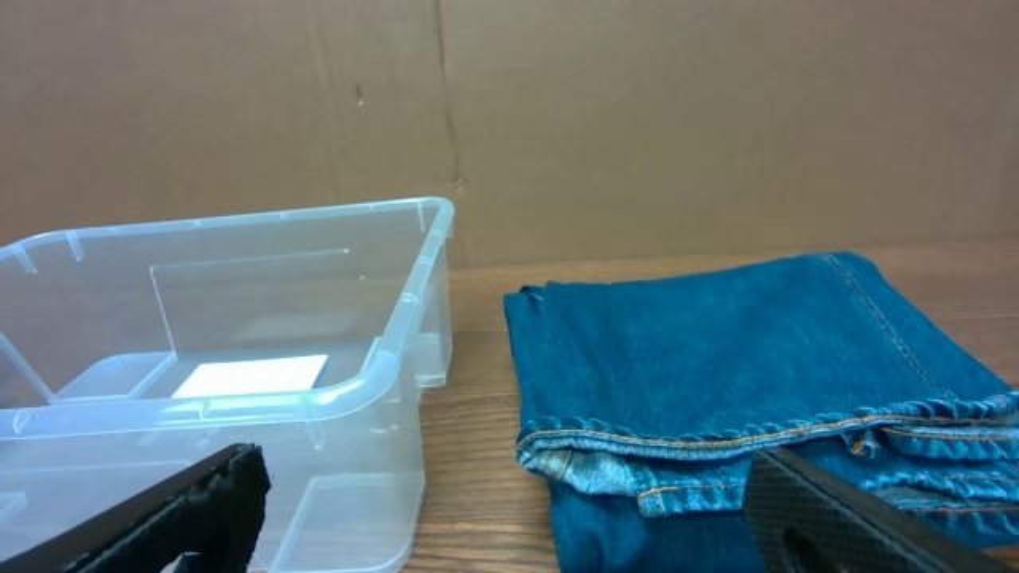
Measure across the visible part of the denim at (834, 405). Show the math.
Physical span: about 26.1 cm
Endpoints: (517, 438), (1008, 388)
Span in pixels = sqrt((1008 - 517)^2 + (438 - 388)^2) = 494 px
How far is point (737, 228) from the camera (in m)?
0.609
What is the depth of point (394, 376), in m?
0.224
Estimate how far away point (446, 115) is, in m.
0.579
